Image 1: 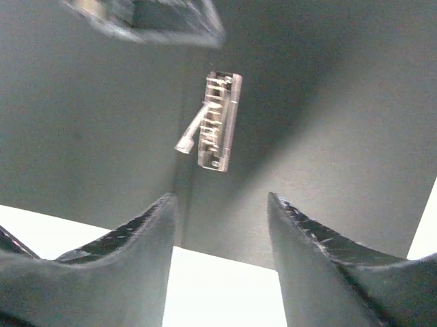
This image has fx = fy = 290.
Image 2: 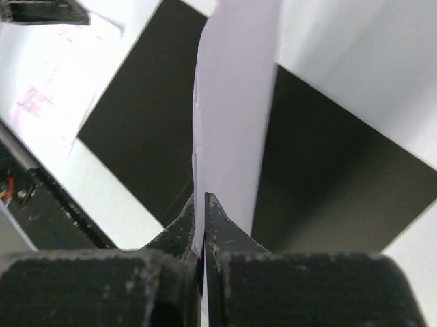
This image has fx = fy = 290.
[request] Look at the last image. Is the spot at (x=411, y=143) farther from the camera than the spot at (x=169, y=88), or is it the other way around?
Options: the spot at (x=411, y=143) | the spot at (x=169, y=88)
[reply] the spot at (x=169, y=88)
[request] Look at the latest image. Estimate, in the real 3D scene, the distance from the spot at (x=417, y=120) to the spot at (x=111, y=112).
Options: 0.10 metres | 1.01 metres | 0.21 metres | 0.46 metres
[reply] 0.46 metres
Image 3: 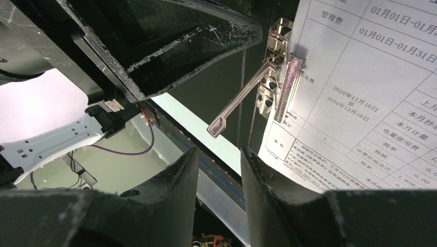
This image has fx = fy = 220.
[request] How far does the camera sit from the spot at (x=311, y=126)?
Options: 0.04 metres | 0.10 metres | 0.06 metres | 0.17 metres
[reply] 0.17 metres
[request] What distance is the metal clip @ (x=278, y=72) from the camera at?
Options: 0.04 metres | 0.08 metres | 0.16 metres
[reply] 0.16 metres
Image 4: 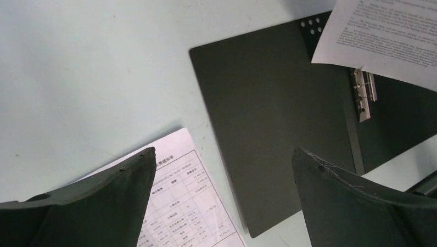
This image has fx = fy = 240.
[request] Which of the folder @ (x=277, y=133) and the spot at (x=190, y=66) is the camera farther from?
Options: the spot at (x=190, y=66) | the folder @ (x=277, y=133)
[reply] the folder @ (x=277, y=133)
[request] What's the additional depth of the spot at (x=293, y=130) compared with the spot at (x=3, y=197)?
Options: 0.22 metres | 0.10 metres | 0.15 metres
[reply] 0.10 metres
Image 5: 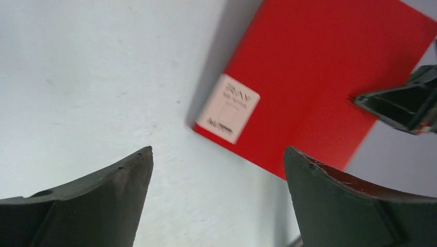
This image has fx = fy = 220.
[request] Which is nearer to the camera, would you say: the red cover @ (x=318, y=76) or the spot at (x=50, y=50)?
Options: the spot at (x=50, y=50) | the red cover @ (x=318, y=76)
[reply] the spot at (x=50, y=50)
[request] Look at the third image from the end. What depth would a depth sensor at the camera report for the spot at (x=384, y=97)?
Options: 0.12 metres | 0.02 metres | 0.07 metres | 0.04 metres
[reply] 0.12 metres
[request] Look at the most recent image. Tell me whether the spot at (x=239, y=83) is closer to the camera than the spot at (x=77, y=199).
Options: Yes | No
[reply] No
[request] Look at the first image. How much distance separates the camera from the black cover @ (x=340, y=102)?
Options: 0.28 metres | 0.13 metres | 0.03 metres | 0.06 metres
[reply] 0.28 metres
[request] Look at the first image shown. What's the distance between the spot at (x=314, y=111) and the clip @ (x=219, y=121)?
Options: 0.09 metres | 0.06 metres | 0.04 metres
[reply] 0.09 metres
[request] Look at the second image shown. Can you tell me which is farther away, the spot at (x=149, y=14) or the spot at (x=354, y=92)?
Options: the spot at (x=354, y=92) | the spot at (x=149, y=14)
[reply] the spot at (x=149, y=14)
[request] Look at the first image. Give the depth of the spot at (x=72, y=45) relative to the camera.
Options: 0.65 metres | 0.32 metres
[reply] 0.32 metres
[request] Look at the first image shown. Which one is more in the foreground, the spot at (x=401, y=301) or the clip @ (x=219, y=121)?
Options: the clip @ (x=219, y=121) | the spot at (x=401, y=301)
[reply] the spot at (x=401, y=301)
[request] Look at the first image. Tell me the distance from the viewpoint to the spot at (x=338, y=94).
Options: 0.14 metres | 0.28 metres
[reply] 0.28 metres
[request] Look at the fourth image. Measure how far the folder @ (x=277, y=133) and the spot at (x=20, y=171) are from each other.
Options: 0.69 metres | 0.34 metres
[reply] 0.34 metres
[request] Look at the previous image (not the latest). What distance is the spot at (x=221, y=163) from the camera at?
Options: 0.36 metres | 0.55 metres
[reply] 0.36 metres
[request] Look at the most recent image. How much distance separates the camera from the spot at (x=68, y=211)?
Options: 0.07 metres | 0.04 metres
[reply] 0.07 metres
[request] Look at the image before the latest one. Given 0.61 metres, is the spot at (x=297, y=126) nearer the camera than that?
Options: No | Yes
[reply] Yes
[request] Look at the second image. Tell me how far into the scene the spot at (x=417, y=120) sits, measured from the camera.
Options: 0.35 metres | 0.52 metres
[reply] 0.35 metres
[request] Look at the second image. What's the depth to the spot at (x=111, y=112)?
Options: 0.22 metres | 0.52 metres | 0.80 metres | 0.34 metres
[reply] 0.52 metres
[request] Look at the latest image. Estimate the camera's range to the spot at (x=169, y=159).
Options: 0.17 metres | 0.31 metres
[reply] 0.31 metres
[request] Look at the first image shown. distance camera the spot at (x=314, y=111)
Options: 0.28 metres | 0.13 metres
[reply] 0.28 metres
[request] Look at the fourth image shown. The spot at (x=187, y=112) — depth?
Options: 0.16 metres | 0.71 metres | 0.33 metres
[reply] 0.33 metres
